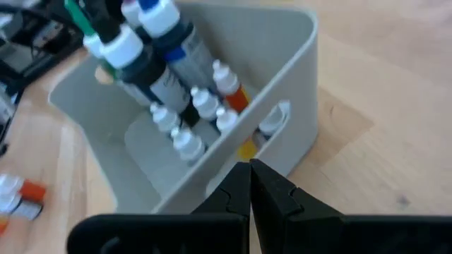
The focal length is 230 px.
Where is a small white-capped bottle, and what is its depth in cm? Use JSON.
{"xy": [188, 144], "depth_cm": 16.5}
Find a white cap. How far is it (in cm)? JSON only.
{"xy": [121, 51], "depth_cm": 15.1}
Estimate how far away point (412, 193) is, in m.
0.119
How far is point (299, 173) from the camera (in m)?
0.150
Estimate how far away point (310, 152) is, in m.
0.155
